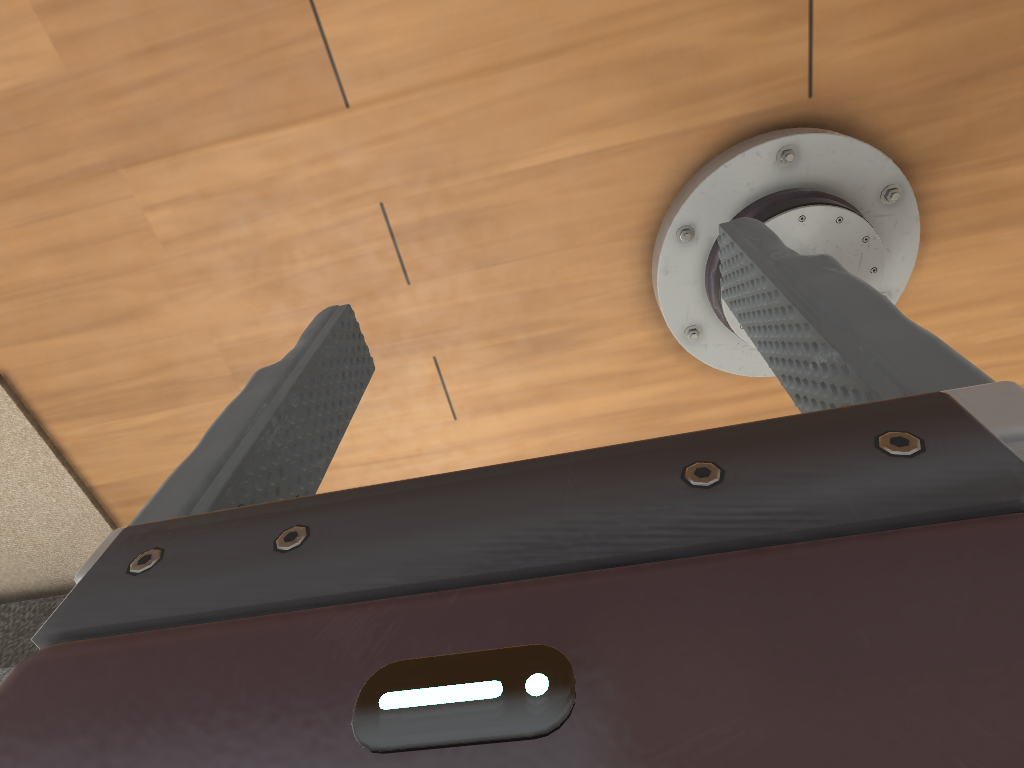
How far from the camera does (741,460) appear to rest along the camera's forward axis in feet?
0.224

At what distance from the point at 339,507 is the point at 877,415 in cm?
6.6

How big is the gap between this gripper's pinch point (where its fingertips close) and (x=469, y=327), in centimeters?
79.5

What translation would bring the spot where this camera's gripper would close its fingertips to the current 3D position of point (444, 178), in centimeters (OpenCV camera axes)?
(-10.3, -26.7, 67.1)

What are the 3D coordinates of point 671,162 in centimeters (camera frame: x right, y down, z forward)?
(22.1, -30.7, 83.3)

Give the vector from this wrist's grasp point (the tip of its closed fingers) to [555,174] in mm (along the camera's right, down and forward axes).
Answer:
(55, -270, 663)

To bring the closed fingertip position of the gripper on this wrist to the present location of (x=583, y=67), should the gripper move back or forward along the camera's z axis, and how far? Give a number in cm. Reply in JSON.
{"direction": "forward", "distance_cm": 59.4}

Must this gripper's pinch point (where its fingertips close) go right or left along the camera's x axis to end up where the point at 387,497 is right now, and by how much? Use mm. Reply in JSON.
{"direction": "left", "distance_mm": 23}

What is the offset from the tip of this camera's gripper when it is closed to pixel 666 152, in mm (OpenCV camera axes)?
(206, -293, 642)

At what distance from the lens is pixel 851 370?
9.8 centimetres

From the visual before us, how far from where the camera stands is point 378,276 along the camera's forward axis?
3.063 ft

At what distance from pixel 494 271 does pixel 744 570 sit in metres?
0.890

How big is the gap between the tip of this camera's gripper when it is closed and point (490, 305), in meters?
0.775

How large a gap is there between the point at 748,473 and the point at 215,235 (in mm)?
996

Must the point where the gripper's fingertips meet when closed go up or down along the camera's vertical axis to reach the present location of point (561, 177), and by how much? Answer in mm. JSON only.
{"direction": "up", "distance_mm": 266}

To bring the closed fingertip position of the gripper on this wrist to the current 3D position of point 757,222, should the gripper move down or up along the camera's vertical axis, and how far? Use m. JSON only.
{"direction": "up", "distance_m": 0.018}

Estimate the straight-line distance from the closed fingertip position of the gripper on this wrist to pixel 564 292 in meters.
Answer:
0.765

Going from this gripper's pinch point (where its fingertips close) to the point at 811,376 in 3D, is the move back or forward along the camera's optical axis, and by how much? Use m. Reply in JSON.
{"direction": "back", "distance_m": 0.067}

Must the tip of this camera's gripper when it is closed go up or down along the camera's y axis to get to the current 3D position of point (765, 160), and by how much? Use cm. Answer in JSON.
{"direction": "up", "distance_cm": 26.6}

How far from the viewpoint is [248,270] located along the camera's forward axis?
93.6 centimetres
